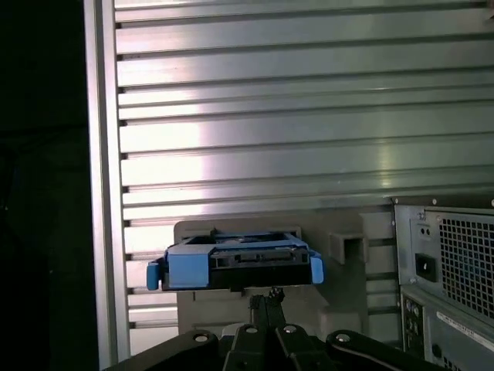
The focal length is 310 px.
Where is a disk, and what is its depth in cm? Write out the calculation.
Pixel: (231, 263)
Endpoints: (147, 265), (322, 259)
Size in pixels = sqrt((322 - 147)^2 + (265 - 259)^2) = 175 px
Real size: about 11.1 cm
Distance = focal length * real size / size in pixels = 310 * 11.1 / 175 = 19.7 cm
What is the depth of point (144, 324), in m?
0.355
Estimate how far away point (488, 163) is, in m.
0.358
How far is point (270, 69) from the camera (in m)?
0.361
